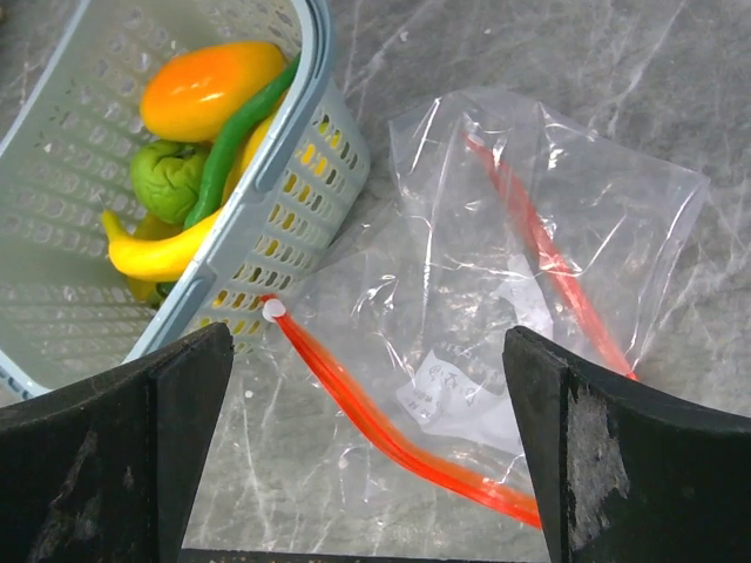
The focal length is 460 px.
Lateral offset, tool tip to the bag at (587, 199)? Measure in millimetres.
right: 161mm

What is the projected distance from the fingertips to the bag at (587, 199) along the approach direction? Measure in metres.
0.194m

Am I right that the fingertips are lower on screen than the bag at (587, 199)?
yes

